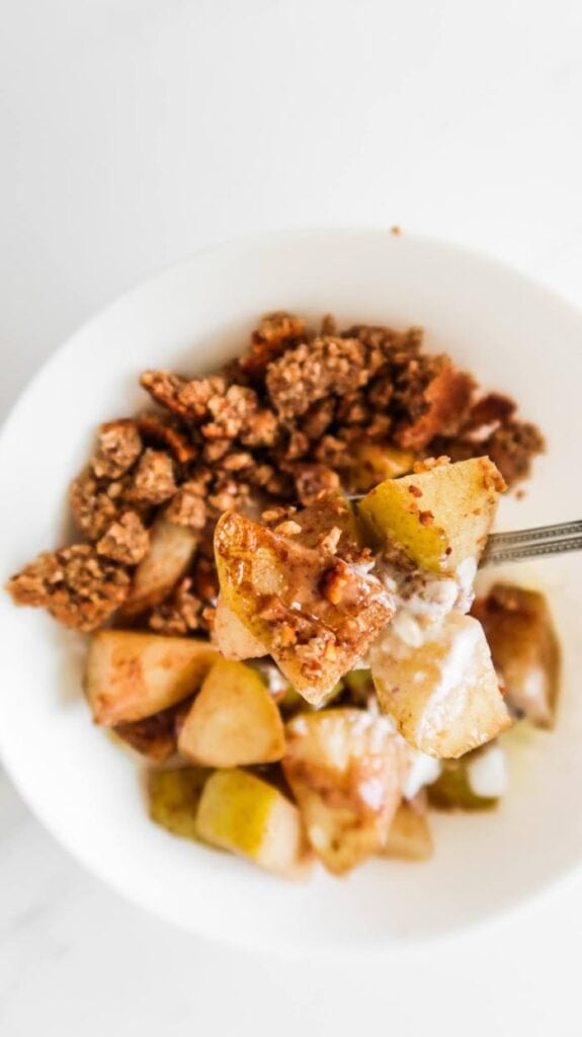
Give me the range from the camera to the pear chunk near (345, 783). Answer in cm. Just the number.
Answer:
37.2
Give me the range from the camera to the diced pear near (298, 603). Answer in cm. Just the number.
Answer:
29.1
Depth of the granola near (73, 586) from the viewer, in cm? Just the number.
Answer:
35.3
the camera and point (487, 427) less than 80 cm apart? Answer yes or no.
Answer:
yes
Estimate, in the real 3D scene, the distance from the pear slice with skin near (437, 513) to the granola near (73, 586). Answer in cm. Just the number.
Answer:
10.1
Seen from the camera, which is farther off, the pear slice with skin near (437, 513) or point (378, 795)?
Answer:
point (378, 795)
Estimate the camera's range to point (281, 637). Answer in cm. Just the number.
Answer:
28.6
